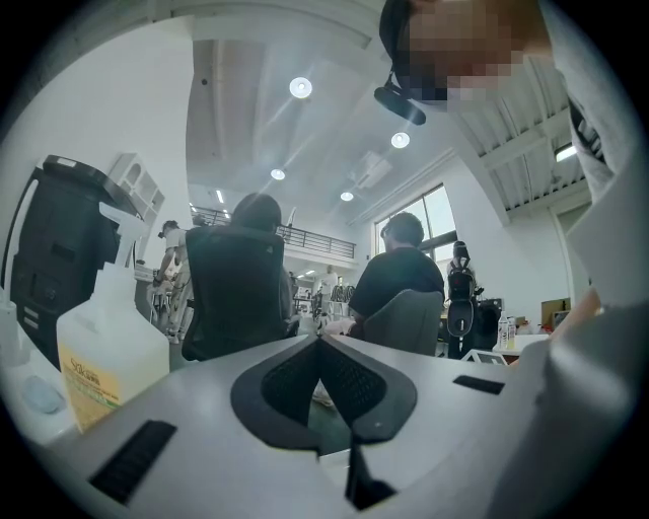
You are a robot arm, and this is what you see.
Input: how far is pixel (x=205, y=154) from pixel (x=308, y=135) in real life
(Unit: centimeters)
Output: I'd say 392.4cm.
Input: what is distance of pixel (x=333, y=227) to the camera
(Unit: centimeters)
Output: Depth: 691.9cm.
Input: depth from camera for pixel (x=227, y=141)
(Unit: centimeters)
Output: I'd say 399.3cm.
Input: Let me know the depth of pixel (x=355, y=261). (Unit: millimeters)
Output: Maybe 6961mm.
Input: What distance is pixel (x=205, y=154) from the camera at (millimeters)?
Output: About 4165mm.
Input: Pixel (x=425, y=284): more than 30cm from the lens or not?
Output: yep
